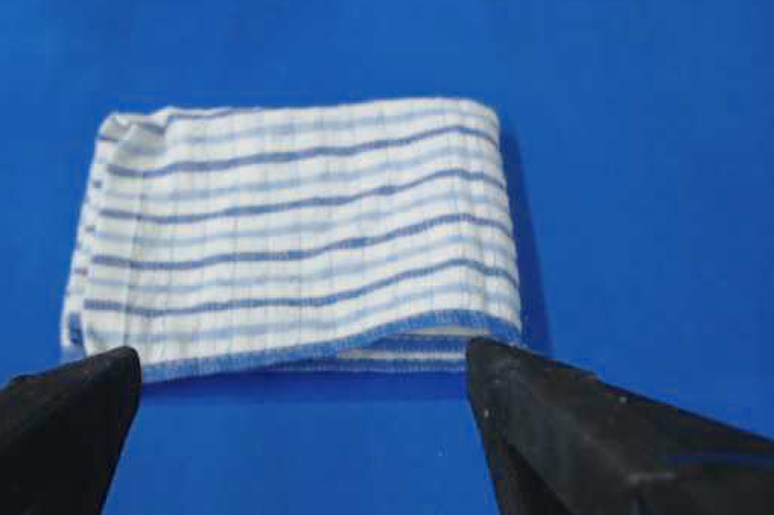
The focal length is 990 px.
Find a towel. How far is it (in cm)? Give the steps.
Position in the image: (335, 237)
Endpoints: (74, 247), (511, 231)
Span in the image = sqrt((511 - 74)^2 + (247 - 231)^2) = 437 px
Real span ≈ 17.5 cm
Depth = focal length * real span / span in the image = 990 * 17.5 / 437 = 39.6 cm
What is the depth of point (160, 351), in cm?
36.4
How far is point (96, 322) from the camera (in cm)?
36.8
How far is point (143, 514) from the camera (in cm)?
33.2
